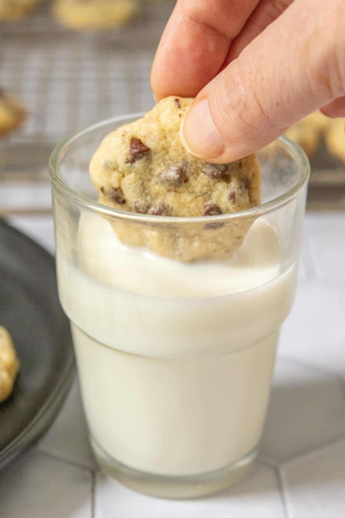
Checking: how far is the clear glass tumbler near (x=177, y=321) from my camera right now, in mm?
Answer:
It's roughly 240 mm from the lens.
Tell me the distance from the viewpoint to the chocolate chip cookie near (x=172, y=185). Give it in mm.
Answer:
Somewhere near 241 mm.
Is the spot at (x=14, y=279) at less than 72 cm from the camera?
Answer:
Yes.
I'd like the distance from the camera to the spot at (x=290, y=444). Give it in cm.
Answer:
It's about 29.9 cm away.
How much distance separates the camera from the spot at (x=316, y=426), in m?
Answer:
Roughly 0.307 m.
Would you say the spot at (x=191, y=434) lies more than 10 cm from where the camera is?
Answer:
Yes.
